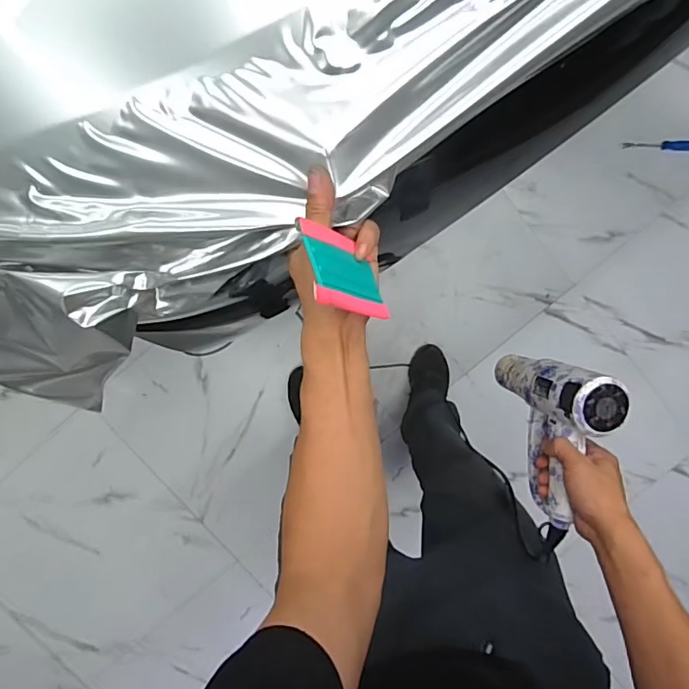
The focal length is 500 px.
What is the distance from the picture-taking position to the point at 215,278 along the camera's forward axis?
1.542ft

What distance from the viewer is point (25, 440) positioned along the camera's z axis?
134.5cm

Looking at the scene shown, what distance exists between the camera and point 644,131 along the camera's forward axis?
127.8cm

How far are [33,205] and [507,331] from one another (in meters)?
1.189

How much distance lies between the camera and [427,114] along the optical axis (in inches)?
16.50

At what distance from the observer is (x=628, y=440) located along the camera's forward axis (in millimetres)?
1476

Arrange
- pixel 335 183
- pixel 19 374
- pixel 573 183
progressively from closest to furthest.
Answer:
pixel 335 183 < pixel 19 374 < pixel 573 183

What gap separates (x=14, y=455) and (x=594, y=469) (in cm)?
143.3

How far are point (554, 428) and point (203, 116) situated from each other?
514mm

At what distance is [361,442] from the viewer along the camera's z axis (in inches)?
17.56

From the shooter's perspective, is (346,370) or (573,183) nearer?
(346,370)

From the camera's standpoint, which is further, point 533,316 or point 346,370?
point 533,316

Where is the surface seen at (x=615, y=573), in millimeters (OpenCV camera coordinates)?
(274, 231, 507)

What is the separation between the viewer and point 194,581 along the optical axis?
4.771 feet

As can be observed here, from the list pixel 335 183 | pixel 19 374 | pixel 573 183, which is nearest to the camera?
pixel 335 183

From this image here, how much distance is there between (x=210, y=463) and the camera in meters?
1.396

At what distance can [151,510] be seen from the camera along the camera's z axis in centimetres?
141.9

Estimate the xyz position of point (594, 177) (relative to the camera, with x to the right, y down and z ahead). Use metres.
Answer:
(0.644, -0.430, 1.294)

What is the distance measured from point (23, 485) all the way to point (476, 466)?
1.232 m

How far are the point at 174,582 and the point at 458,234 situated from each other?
49.94 inches

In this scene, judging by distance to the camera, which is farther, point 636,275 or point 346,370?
point 636,275

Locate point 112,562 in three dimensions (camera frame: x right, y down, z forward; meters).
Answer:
(-0.667, 0.625, 1.441)

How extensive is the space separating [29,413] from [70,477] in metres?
0.208
